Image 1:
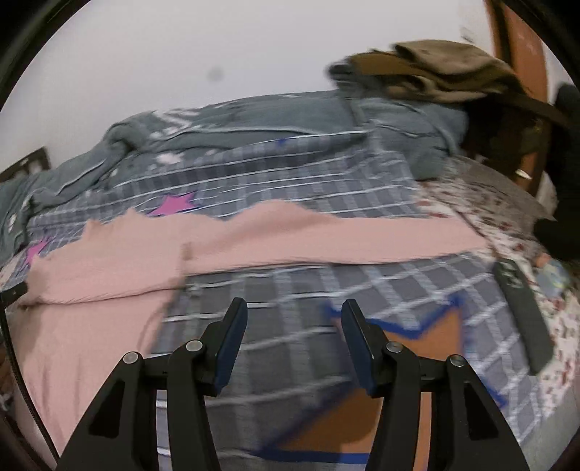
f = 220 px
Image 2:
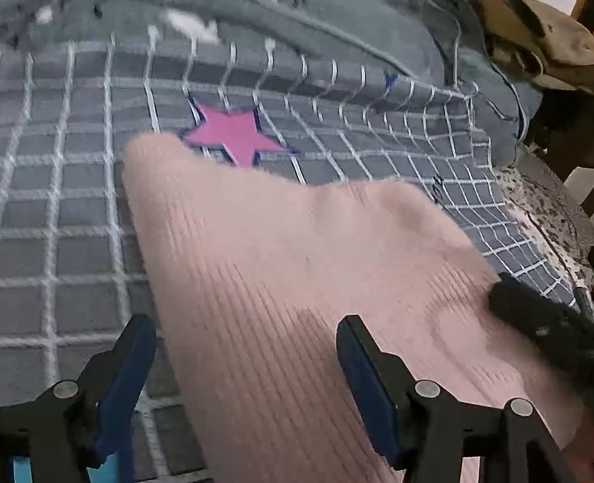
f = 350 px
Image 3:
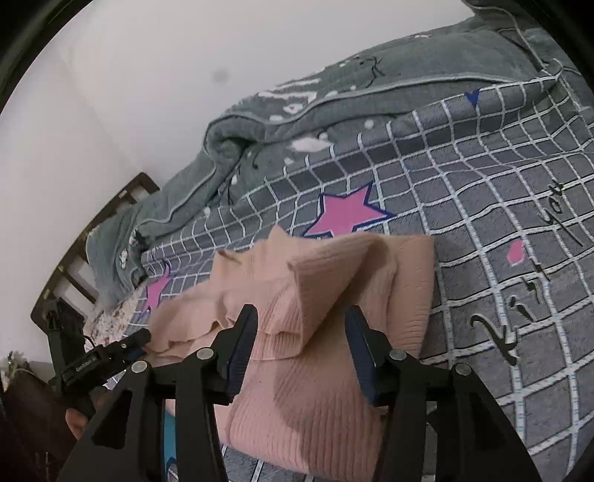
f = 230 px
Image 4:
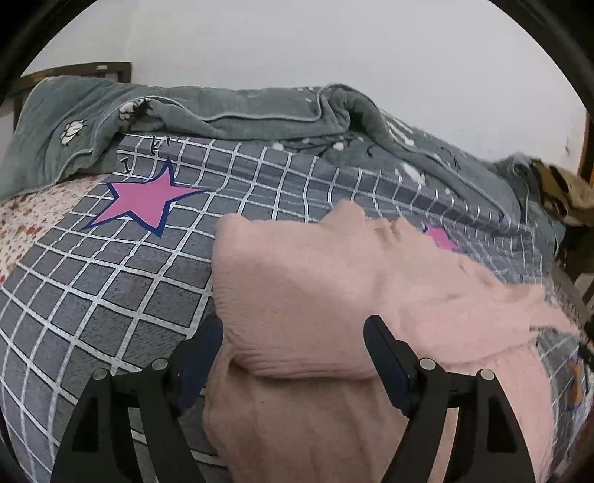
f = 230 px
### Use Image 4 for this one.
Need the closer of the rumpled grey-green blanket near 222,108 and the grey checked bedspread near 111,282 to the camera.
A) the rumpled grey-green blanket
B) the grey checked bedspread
B) the grey checked bedspread

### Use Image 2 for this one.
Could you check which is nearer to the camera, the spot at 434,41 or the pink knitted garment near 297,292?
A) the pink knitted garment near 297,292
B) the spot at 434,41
A) the pink knitted garment near 297,292

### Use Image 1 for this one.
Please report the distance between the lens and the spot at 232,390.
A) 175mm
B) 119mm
B) 119mm

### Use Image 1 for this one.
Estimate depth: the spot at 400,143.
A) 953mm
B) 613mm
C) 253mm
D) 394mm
D) 394mm

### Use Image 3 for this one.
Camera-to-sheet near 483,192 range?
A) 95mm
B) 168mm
B) 168mm

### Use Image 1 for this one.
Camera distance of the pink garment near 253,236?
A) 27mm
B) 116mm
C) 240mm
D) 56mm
C) 240mm

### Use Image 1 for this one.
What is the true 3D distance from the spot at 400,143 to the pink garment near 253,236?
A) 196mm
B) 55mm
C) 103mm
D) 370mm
D) 370mm

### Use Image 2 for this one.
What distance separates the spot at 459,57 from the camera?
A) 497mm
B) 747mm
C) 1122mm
A) 497mm

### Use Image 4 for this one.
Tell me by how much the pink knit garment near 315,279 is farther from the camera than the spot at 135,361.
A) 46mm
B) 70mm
B) 70mm

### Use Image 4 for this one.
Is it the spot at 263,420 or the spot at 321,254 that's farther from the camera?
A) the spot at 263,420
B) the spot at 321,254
B) the spot at 321,254

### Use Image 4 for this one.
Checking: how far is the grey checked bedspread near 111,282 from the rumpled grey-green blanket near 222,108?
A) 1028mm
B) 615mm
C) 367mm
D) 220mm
C) 367mm

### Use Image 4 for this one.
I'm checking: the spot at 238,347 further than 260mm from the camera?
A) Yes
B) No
B) No

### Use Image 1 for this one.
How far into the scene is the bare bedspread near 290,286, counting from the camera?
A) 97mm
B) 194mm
B) 194mm

